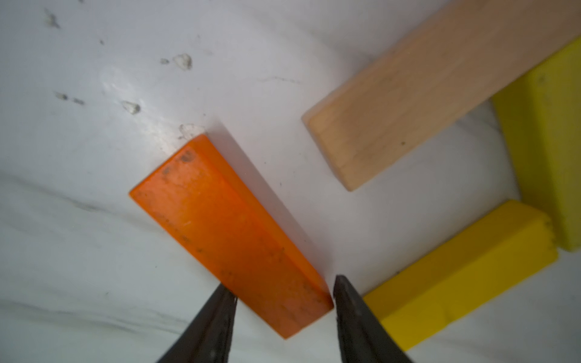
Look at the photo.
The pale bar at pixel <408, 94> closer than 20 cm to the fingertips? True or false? true
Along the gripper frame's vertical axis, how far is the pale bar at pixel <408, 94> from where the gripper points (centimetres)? up: 8.0 cm
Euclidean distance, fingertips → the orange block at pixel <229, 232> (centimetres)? approx. 4.4 cm
